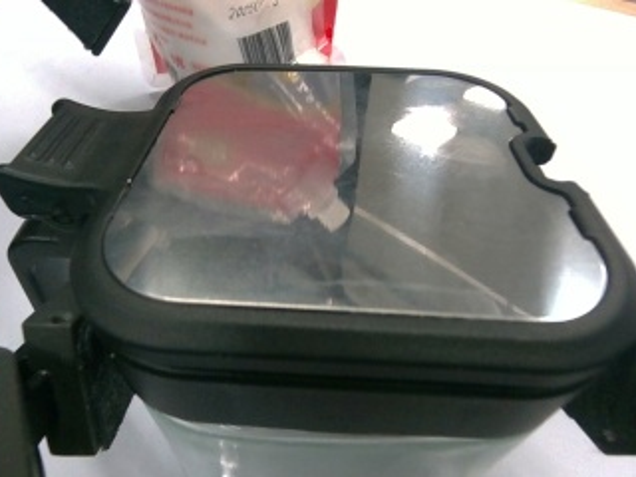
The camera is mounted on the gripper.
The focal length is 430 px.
nearer to lens (the spot at pixel (88,376) / the spot at pixel (346,46)): The spot at pixel (88,376).
shallower of the spot at pixel (126,26) and the spot at pixel (287,340): The spot at pixel (287,340).
the spot at pixel (24,78)/the spot at pixel (297,24) farther from lens: The spot at pixel (24,78).
